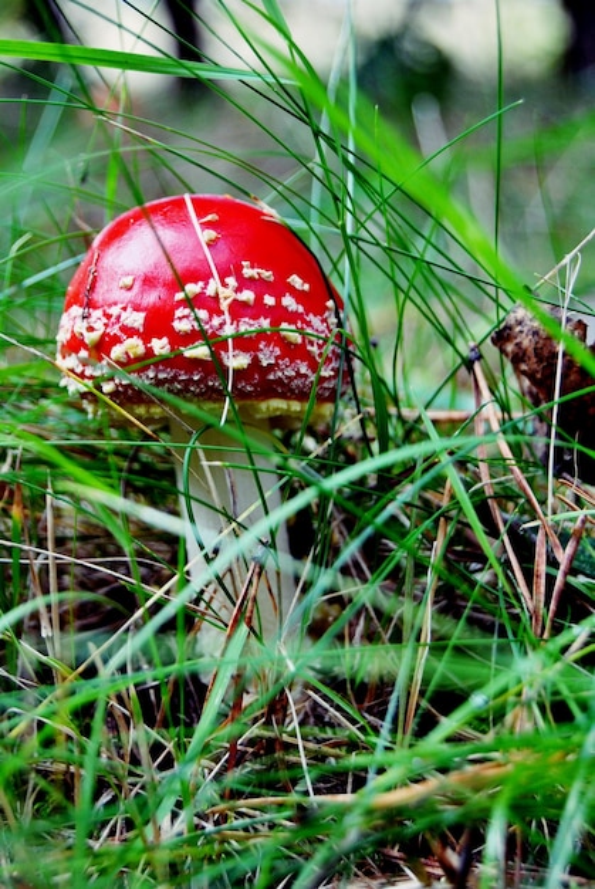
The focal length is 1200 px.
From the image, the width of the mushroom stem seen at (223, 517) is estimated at 3 cm.
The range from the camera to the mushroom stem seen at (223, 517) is 35 cm.
